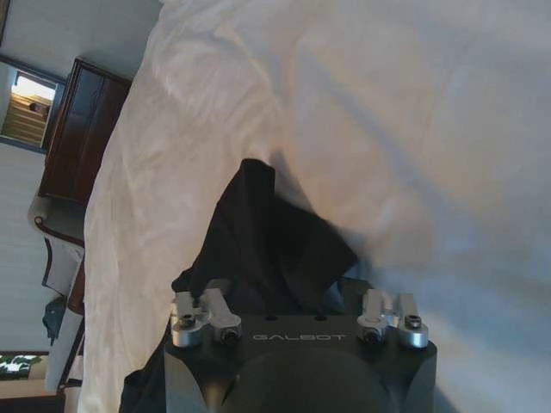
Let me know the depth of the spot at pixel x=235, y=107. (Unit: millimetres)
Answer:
About 450 mm.
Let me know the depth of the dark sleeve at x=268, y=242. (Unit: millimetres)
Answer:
About 275 mm.
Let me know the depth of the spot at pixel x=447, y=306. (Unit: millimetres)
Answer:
About 175 mm.
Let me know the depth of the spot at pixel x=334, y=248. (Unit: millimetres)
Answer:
About 235 mm.
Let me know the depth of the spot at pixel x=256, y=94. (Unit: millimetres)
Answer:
About 411 mm.
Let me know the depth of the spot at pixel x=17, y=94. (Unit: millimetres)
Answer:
About 2696 mm.
